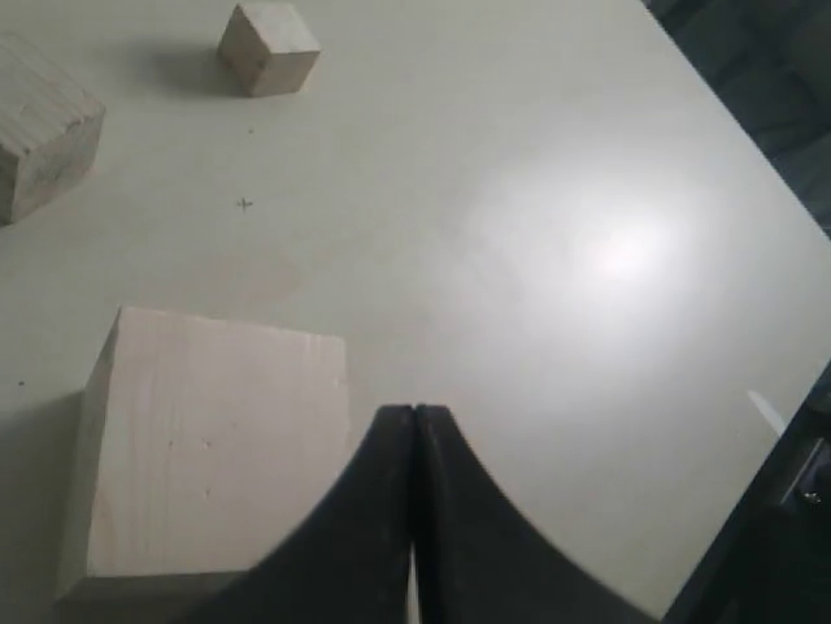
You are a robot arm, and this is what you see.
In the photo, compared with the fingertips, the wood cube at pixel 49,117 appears higher.
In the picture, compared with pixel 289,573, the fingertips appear higher.
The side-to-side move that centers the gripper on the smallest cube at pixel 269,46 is 8 cm left.
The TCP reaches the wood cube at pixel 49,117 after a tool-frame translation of 15 cm left, 4 cm up and 17 cm forward.
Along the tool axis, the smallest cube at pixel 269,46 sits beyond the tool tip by 29 cm.
